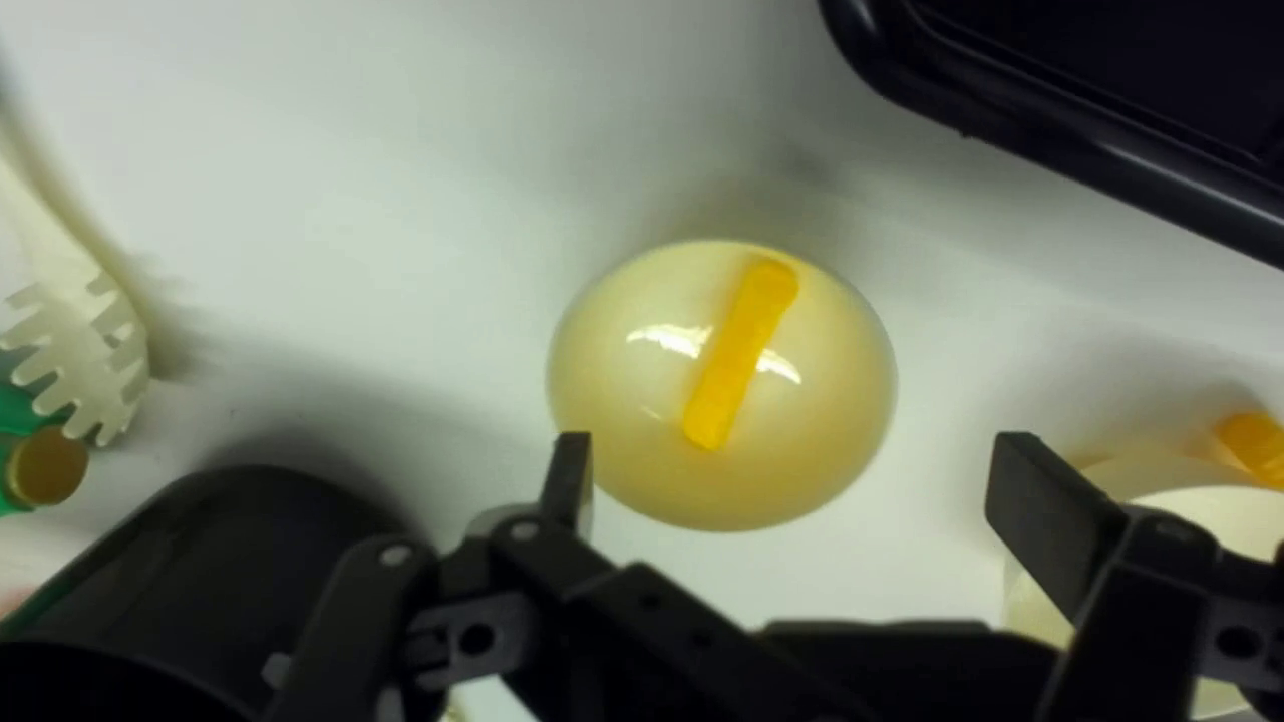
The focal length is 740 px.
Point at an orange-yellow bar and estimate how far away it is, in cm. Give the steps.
Position in the image: (741, 356)
Edge pixels: (709, 340), (757, 363)
Span in pixels = √((757 − 709)² + (363 − 340)²) = 53 px
True span ≈ 1.4 cm
Distance from the camera = focal length × true span ÷ span in pixels = 740 × 1.4 ÷ 53 = 19.5 cm
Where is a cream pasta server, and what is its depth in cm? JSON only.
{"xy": [89, 341], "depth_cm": 21.9}
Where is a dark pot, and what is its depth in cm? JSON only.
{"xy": [271, 542], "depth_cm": 21.6}
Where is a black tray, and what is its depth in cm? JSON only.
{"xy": [1053, 130], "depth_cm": 14.1}
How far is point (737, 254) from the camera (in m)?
0.18
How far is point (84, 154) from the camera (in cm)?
20.0
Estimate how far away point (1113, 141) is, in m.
0.14
